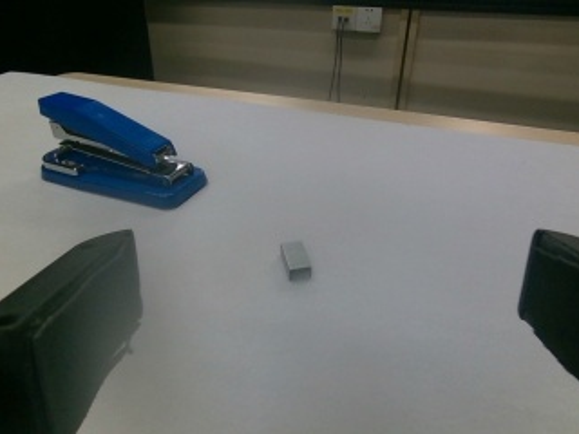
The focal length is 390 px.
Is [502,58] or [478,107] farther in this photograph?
[478,107]

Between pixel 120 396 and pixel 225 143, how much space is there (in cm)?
25.2

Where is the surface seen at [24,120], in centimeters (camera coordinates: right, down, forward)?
(-28.8, -10.5, 42.5)

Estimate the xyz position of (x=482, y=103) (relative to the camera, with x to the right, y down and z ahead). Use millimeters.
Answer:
(683, -401, 1381)

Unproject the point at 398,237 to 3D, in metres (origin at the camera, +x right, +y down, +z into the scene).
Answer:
(0.069, 0.013, 0.246)

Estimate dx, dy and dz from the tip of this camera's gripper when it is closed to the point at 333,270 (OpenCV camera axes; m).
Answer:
(0.015, 0.022, 0.109)

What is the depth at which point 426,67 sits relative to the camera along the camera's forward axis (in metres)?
1.386

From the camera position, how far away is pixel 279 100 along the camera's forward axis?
21.49 inches

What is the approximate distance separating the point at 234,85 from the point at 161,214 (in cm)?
147.8

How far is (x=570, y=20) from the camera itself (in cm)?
118.0

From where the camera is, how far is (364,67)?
4.746 feet

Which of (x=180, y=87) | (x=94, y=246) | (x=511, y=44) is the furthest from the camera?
(x=511, y=44)

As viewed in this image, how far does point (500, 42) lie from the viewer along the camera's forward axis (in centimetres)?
127.4

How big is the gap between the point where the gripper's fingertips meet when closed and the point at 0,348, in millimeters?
77

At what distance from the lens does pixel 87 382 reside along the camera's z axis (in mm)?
67

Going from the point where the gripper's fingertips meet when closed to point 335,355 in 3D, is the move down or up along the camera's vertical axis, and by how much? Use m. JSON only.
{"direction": "down", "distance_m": 0.054}

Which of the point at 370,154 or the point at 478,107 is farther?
the point at 478,107

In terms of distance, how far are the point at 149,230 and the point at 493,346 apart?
205mm

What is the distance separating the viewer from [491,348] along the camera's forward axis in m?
0.177

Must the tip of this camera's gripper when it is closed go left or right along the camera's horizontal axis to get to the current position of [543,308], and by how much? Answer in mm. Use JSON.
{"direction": "right", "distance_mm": 41}

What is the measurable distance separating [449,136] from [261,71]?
131.6cm

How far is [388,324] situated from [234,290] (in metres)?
0.081

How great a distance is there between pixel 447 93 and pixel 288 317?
142.7cm

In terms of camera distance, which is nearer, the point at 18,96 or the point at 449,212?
the point at 449,212

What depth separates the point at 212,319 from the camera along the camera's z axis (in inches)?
7.60

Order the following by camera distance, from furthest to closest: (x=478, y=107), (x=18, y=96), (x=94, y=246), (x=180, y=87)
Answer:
(x=478, y=107), (x=180, y=87), (x=18, y=96), (x=94, y=246)

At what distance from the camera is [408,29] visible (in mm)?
1345
